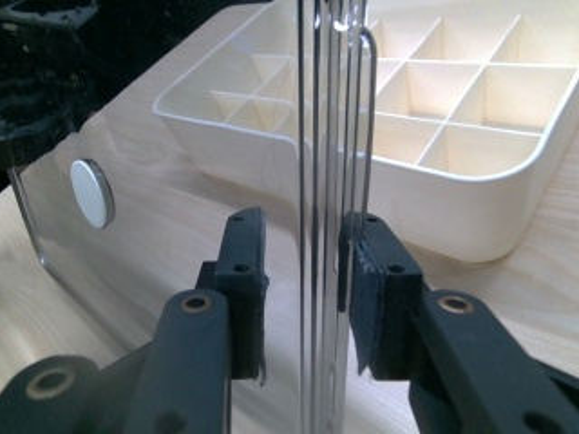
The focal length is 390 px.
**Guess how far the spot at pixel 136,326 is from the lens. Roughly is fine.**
25 centimeters

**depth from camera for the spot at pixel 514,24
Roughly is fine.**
29 centimeters

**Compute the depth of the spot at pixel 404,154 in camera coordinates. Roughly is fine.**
27 centimeters

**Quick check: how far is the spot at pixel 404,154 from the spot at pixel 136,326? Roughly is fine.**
21 centimeters

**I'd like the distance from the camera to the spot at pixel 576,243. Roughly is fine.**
22 centimeters

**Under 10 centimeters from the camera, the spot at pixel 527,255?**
No

